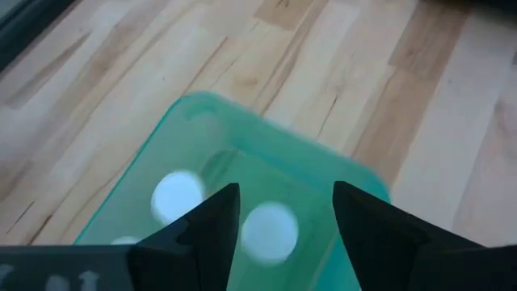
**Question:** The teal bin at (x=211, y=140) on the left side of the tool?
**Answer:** yes

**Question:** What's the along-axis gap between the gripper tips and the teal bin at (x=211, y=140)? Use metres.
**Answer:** About 0.103 m, forward only.

